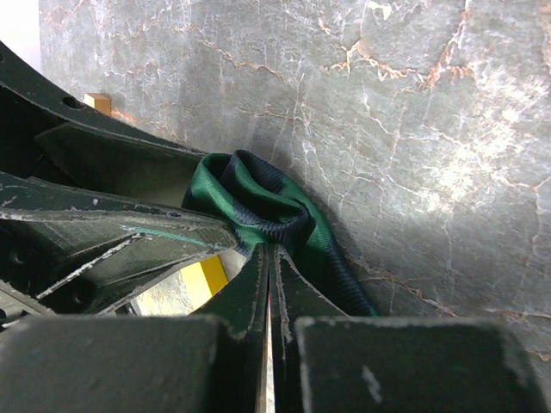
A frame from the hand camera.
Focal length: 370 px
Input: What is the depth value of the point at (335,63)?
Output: 12.8 cm
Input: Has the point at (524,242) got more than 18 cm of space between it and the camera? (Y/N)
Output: N
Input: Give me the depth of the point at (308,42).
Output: 13.5 cm
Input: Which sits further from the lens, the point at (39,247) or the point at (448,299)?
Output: the point at (39,247)
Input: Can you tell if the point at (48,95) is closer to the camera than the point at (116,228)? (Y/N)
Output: N
